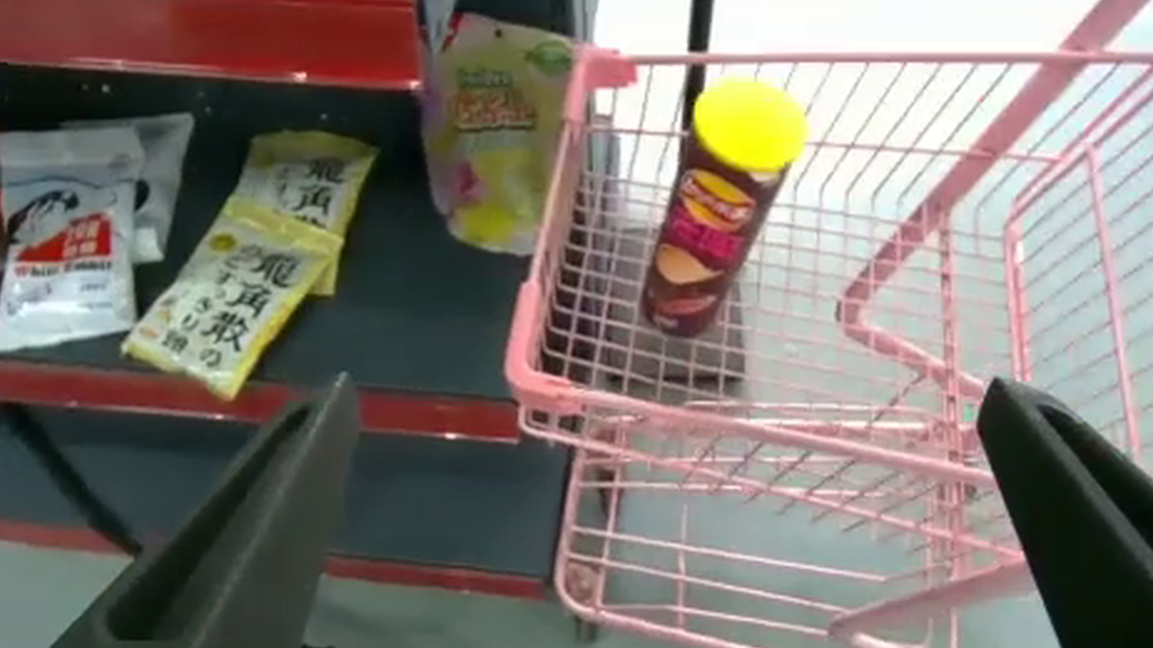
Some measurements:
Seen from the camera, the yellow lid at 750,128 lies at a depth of 491 mm.
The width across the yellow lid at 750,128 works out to 68 mm.
